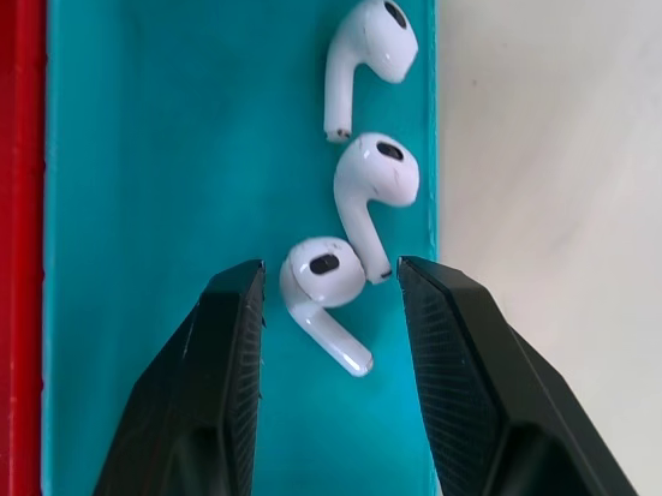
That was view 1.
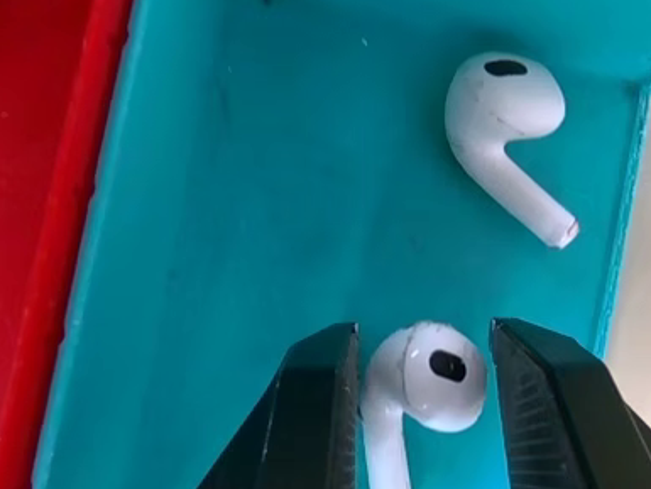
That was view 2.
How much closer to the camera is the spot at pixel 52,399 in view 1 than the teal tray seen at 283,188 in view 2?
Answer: 2.0 inches
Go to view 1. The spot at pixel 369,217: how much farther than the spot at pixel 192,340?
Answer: 2.1 inches
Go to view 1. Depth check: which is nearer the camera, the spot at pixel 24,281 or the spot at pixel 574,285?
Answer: the spot at pixel 24,281
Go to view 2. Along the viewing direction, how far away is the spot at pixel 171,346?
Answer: 4.9 inches
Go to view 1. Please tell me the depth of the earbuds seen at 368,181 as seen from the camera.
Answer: 4.5 inches
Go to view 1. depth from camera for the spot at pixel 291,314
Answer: 4.7 inches
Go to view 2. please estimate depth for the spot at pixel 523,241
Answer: 4.9 inches
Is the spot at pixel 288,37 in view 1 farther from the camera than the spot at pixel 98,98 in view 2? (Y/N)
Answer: Y
